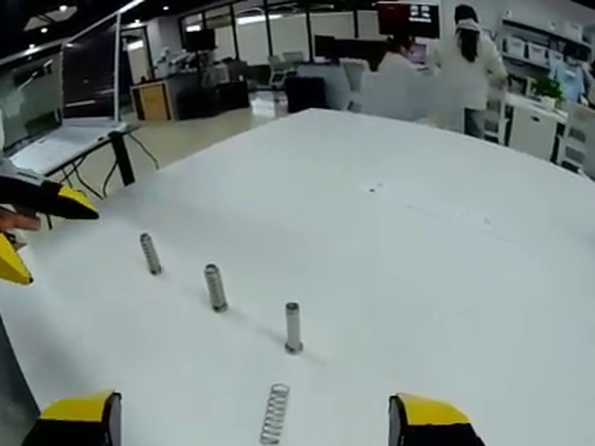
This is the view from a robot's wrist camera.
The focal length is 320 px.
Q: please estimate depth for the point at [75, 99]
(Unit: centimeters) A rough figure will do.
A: Roughly 61 cm from the viewpoint.
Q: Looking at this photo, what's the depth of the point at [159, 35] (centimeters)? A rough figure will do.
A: Depth: 497 cm.
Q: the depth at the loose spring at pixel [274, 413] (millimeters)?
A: The depth is 232 mm.
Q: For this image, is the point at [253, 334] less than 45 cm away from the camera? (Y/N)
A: Y
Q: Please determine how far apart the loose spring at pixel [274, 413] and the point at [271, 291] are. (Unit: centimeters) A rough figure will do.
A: Straight line: 15 cm.
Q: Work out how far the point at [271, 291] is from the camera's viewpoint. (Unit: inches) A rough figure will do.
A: It's 14 in away.
